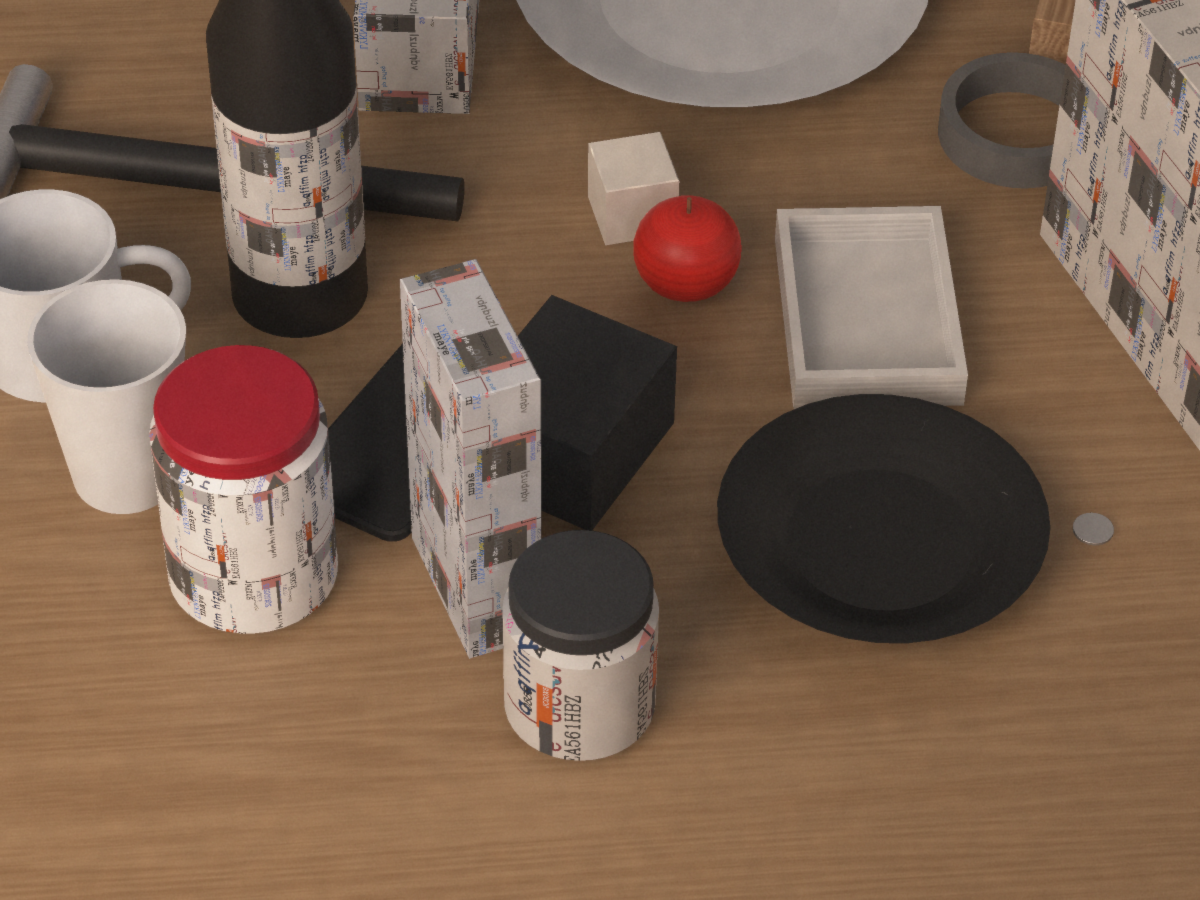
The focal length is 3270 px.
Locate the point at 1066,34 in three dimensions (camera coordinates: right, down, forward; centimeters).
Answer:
(27.4, -24.4, 191.9)

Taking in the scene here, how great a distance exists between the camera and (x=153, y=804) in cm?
158.2

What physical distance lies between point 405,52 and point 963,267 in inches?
13.59

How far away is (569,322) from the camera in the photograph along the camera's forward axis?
172.2cm

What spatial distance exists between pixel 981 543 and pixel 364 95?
0.477 m

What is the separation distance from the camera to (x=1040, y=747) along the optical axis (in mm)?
1611

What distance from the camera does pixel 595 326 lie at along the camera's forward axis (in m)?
1.720

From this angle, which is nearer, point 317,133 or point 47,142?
point 317,133

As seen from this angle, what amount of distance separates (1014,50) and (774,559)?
1.455ft

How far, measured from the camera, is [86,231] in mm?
1769

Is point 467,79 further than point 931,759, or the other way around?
point 467,79

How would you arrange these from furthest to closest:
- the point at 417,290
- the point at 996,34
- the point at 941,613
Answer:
the point at 996,34, the point at 941,613, the point at 417,290

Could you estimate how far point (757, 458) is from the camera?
171.4 cm

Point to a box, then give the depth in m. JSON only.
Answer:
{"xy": [596, 406], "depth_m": 1.681}

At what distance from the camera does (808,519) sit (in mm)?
1706

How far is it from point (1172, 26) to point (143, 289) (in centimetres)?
54.3

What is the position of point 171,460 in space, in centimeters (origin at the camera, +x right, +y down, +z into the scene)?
(-20.7, 0.5, 157.9)

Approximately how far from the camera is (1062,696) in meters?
1.633
